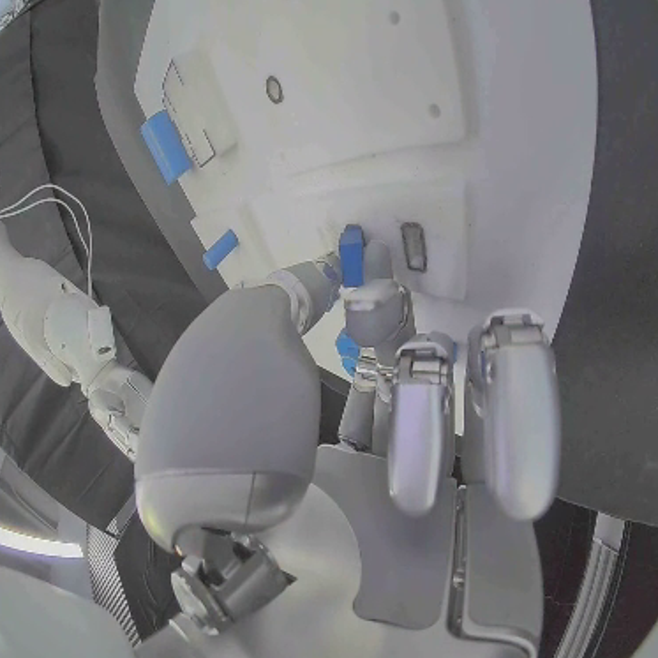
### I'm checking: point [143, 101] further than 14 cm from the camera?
yes

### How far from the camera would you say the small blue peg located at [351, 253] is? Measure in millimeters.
119 mm

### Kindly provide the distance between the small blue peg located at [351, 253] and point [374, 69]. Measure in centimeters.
6.9 cm

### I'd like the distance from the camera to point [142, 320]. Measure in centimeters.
91.4 cm

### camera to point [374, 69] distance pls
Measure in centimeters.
6.8 cm

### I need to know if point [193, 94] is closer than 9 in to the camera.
yes

